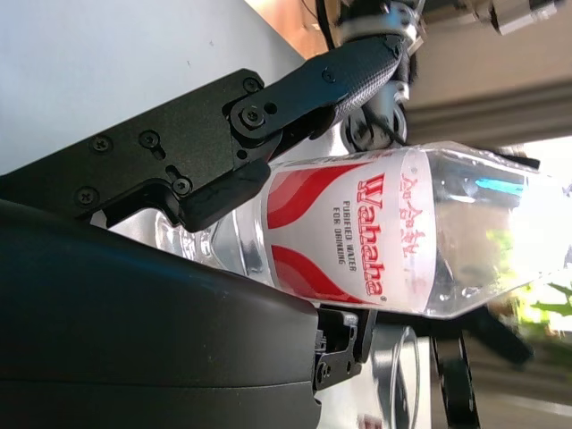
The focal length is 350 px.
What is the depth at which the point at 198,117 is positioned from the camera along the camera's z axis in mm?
74

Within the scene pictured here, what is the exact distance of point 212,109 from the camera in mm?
76

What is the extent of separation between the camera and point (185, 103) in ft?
0.241
